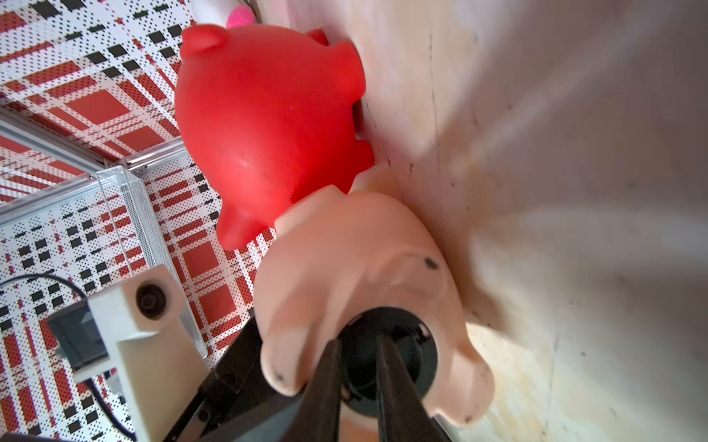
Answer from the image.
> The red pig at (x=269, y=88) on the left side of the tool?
yes
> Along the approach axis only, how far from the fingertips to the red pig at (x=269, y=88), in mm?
Still 65 mm.
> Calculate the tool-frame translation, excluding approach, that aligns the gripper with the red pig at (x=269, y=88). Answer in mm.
It's 42 mm to the left and 87 mm up in the gripper's frame.
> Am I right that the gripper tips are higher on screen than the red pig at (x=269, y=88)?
No.
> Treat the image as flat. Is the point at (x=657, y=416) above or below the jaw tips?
In the image, the point at (x=657, y=416) is below the jaw tips.
